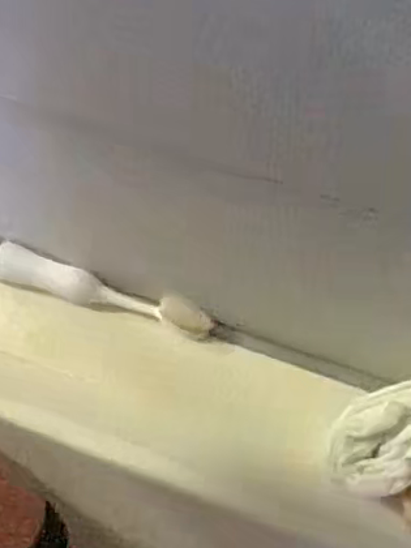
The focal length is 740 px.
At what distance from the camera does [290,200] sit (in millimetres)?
386

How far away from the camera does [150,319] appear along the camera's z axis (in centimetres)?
49.5

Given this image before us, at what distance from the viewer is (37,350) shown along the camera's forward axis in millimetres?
488

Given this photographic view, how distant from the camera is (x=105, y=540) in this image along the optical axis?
0.511 m

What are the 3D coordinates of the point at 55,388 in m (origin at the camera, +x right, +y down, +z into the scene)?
(-0.100, 0.076, 0.480)

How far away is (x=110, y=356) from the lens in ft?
1.605

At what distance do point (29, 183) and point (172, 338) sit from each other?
0.438 feet

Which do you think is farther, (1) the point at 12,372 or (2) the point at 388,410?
(1) the point at 12,372

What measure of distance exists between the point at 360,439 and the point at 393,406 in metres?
0.026

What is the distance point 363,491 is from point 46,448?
0.206 metres

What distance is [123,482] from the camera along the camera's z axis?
1.552ft

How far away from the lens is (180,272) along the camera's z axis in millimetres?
466

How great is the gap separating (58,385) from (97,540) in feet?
0.412

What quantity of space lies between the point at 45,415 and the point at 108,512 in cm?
9.4

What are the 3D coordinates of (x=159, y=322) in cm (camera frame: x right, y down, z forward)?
(-3.1, 3.3, 49.4)

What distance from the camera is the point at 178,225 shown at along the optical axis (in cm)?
43.3

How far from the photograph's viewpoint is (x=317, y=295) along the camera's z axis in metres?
0.443

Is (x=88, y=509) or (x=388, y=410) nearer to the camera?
(x=388, y=410)

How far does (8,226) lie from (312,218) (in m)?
0.216

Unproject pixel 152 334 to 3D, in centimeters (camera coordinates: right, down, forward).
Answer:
(-3.6, 4.1, 49.3)
